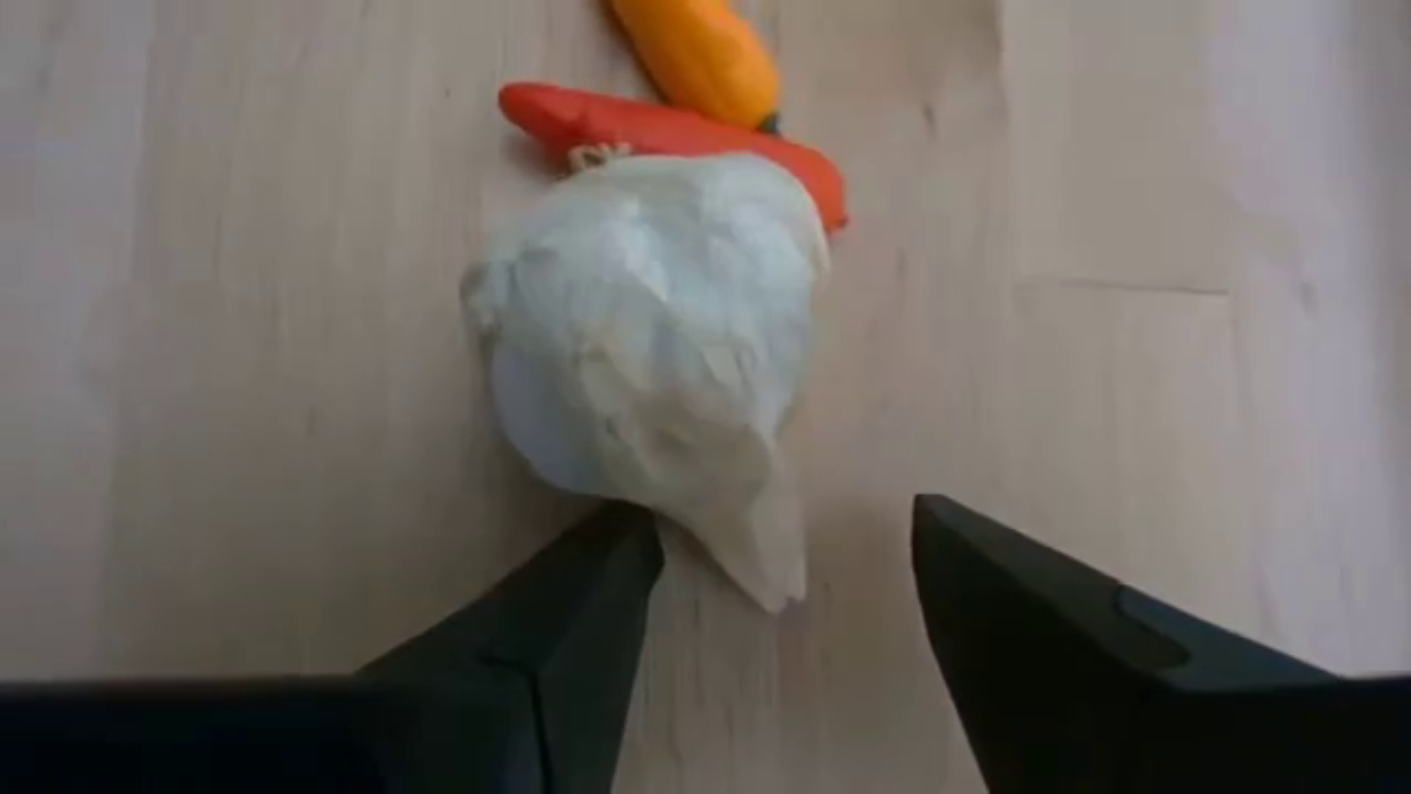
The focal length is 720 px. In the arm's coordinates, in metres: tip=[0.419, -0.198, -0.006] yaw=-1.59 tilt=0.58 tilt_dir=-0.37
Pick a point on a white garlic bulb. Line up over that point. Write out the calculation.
White garlic bulb: at (651, 365)
Where the gripper would land: (778, 524)
Offset right in the image ≈ -0.025 m
Offset up in the image ≈ 0.015 m
Image right, in the arm's axes = (cos(yaw), sin(yaw)) = (cos(-1.59), sin(-1.59)) = (-0.019, -1.000)
Image up, in the arm's axes = (-sin(yaw), cos(yaw)) = (1.000, -0.019)
Move = offset right × image right + offset up × image up = -0.025 × (-0.019, -1.000) + 0.015 × (1.000, -0.019) = (0.015, 0.025) m
Goal = tip + move = (0.419, -0.198) + (0.015, 0.025) = (0.434, -0.173) m
Length of the move = √(0.015² + 0.025²) = 0.029 m
Lined up to begin with (within 0.02 m)? 0.029 ≥ 0.02, so no
